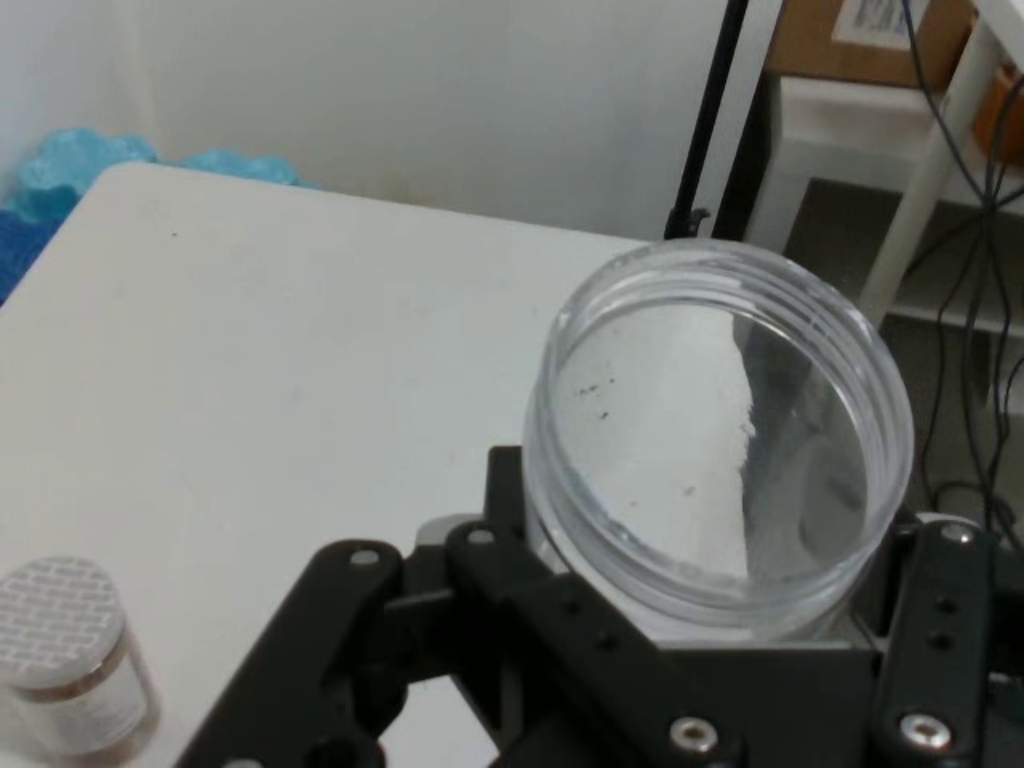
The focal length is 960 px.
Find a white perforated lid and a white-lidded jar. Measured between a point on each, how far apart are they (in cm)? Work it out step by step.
White perforated lid: at (61, 616), depth ≈ 47.0 cm
White-lidded jar: at (72, 672), depth ≈ 45.9 cm
Gap in the image plane ≈ 2.6 cm
Depth gap = 47.0 - 45.9 = 1.1 cm
Total distance = sqrt(gap in the image plane^2 + depth gap^2) = sqrt(2.6^2 + 1.1^2) = 2.8 cm
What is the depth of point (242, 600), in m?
0.615
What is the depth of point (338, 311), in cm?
80.4
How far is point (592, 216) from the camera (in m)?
1.368
